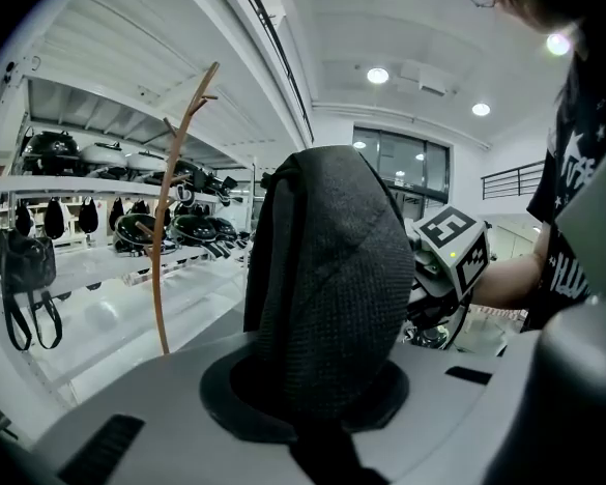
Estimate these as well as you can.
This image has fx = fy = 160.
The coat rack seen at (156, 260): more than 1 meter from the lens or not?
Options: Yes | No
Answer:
No
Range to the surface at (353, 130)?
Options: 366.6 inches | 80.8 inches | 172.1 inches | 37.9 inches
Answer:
172.1 inches
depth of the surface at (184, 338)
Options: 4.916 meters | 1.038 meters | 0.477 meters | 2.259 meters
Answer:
1.038 meters
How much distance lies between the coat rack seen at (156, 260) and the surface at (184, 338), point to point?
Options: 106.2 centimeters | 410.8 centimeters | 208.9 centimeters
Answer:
106.2 centimeters
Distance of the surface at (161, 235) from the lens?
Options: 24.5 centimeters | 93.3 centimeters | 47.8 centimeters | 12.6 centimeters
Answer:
47.8 centimeters
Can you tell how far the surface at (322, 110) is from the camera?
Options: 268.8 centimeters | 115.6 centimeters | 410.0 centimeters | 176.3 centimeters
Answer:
410.0 centimeters
